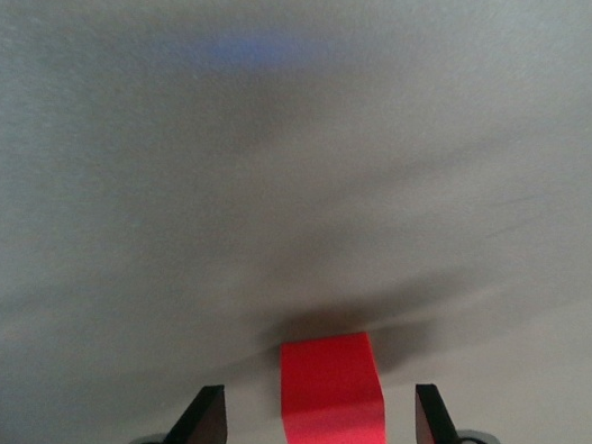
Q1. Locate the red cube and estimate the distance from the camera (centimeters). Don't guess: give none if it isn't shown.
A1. column 333, row 405, 14.4 cm

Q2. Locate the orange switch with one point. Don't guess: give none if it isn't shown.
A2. none

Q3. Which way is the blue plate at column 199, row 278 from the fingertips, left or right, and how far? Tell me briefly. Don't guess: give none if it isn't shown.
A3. none

